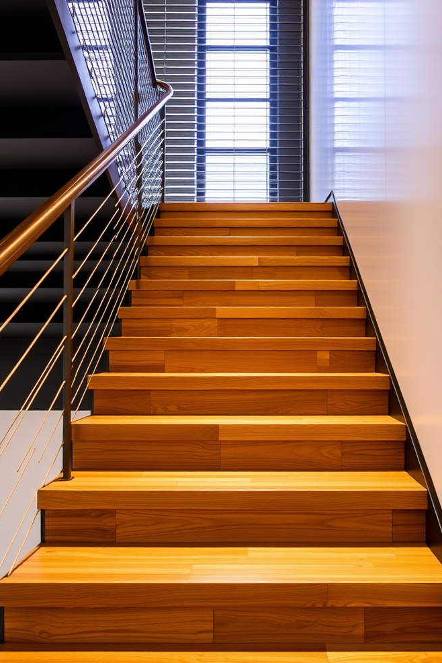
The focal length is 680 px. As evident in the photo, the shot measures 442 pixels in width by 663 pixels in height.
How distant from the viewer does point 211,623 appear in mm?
1462

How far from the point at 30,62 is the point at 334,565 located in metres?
1.77

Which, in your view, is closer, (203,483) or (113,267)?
(203,483)

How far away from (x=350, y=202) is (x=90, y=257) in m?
1.40

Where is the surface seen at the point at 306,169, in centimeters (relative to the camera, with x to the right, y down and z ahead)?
(66, -126, 521)

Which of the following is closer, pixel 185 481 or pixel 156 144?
pixel 185 481

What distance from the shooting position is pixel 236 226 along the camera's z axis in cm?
353

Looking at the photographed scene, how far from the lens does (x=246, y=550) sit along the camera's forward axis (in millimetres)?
1666

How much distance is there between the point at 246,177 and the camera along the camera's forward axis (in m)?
5.38

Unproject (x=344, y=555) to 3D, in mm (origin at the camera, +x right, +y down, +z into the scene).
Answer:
(295, 532, 1620)

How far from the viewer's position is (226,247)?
330 centimetres

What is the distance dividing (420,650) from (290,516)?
43 cm

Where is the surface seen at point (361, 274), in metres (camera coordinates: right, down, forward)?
(0.58, -0.23, 2.78)

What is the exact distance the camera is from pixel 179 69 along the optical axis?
17.7ft

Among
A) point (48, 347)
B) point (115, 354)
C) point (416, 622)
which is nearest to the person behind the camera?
point (416, 622)

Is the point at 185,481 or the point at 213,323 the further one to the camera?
the point at 213,323

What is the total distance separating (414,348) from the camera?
187 centimetres

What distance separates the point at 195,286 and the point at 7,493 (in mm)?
2013

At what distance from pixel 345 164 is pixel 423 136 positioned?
5.01ft

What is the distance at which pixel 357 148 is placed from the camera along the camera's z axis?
9.43 ft

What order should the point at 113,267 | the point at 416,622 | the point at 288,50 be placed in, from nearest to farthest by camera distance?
the point at 416,622 → the point at 113,267 → the point at 288,50

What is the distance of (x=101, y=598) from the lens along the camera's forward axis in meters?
1.47

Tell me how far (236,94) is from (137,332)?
133 inches
